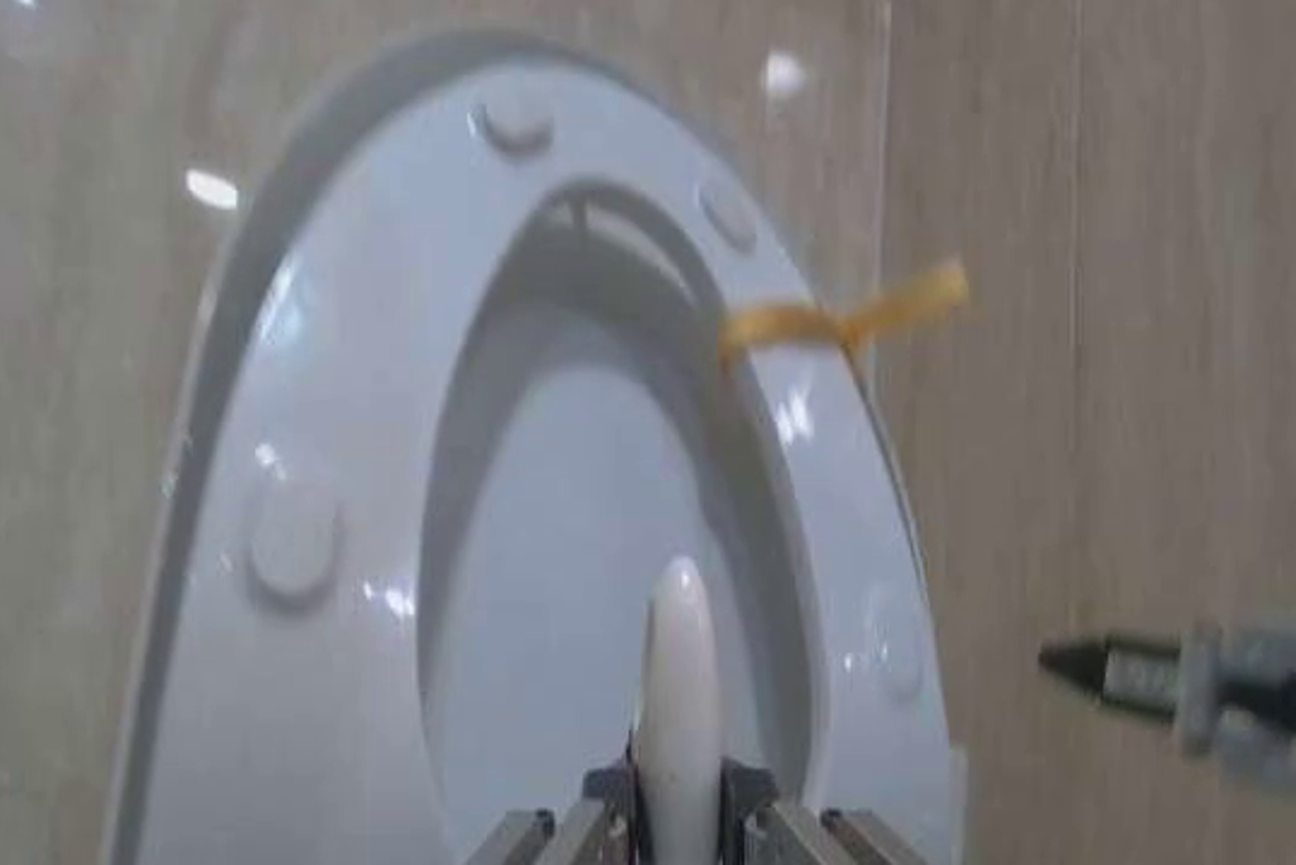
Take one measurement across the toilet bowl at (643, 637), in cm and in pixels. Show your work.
Real span ≈ 36.0 cm
Edges: (160, 547), (939, 693)
Span in pixels = √((939 - 160)² + (693 - 547)²) = 793 px
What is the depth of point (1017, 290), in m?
0.801
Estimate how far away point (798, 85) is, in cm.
90.6
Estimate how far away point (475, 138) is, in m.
0.389
